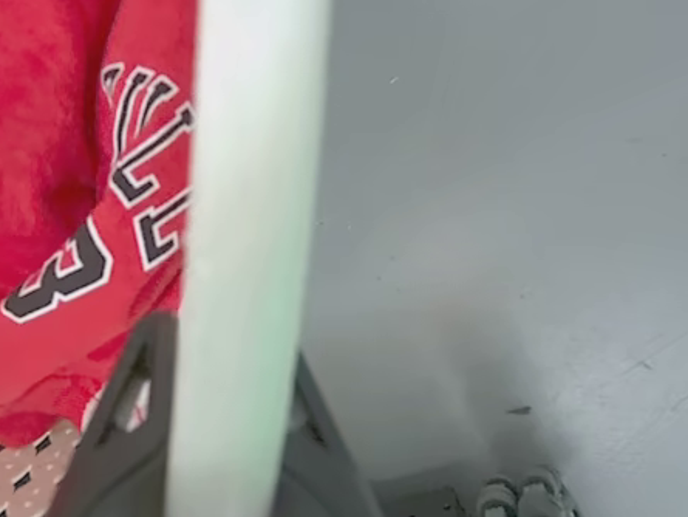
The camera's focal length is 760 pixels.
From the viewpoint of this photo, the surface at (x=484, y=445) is 46.7 centimetres away.
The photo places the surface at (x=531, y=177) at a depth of 42.8 centimetres.
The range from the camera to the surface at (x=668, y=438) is 45.7 centimetres.
